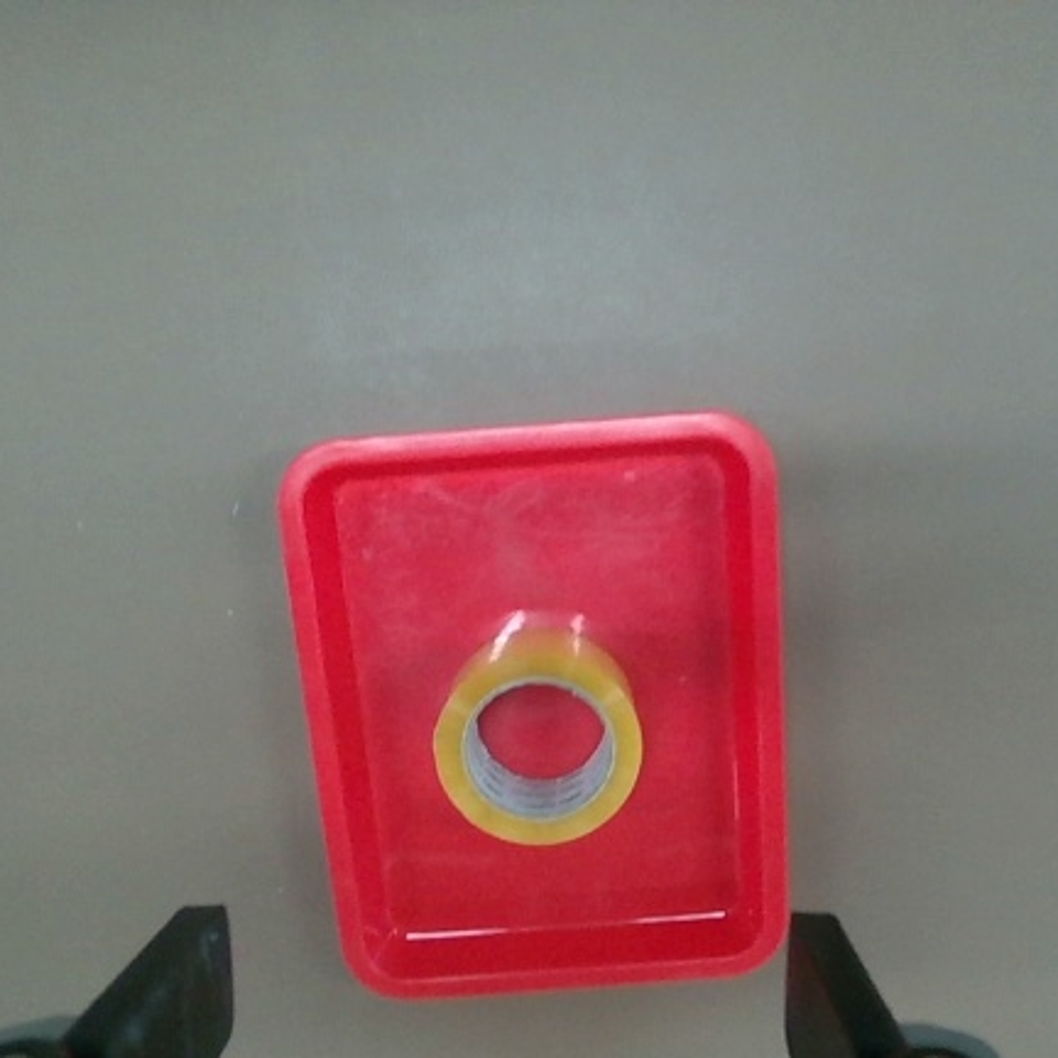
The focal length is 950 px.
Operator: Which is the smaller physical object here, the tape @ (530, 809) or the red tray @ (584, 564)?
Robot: The tape
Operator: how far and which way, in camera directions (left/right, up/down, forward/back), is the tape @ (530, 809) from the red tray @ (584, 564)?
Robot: Left by 30 mm / down by 137 mm / back by 10 mm
